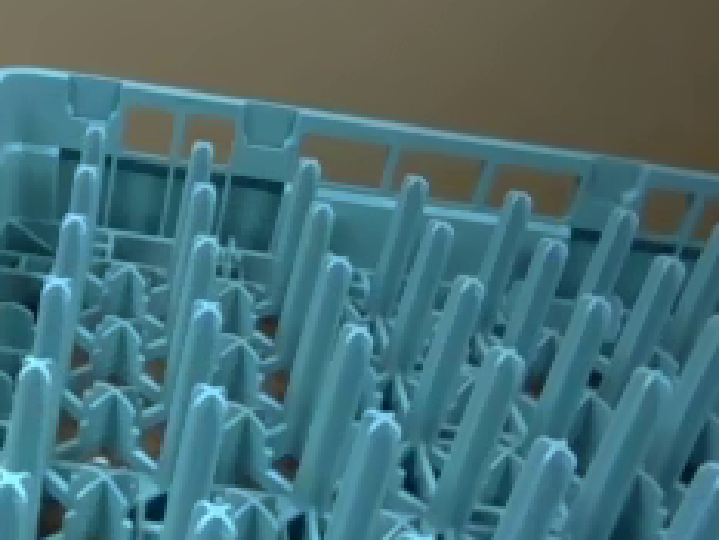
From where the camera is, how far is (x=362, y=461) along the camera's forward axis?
0.31 m

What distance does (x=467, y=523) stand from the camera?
0.40 metres

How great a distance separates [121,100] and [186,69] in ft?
0.30

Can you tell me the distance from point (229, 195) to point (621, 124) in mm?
255

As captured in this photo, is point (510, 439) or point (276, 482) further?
point (510, 439)

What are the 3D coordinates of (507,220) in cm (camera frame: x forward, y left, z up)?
(53.8, -7.2, 2.6)

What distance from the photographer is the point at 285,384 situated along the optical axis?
46.1cm

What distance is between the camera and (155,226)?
525 mm

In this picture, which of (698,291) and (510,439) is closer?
(510,439)

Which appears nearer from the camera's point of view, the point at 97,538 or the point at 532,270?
the point at 97,538

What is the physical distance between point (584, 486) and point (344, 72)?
298mm

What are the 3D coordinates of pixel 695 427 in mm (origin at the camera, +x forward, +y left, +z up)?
(479, -140, -67)

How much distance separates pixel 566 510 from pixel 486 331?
0.444 ft

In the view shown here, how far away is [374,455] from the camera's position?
0.31 m

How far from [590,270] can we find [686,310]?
0.06 m

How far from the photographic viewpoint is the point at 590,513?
41.0 cm

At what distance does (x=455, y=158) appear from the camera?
573 millimetres

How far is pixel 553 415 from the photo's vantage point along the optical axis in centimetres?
46.1

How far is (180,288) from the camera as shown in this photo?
480 mm

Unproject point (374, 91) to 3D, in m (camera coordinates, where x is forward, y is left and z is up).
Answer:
(0.620, -0.007, 0.109)

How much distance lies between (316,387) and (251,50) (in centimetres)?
25.1

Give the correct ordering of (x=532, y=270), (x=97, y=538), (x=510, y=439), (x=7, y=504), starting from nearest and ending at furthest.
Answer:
(x=7, y=504) < (x=97, y=538) < (x=510, y=439) < (x=532, y=270)

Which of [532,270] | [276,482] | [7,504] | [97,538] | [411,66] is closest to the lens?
[7,504]
